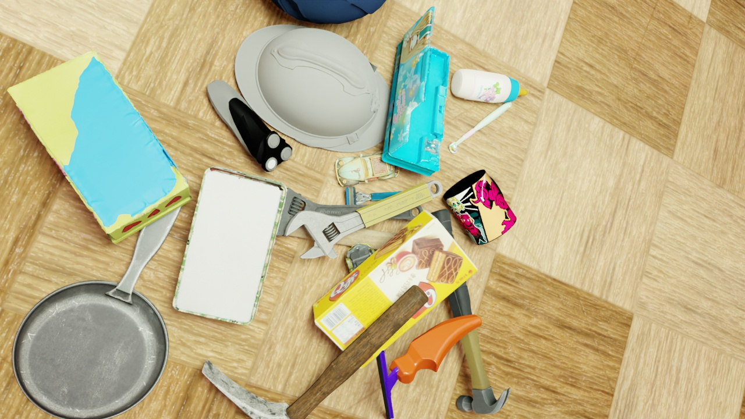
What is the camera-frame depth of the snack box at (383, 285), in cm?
79.9
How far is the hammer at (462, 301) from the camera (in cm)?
86.2
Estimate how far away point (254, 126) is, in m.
0.760
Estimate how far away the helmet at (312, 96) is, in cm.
80.1
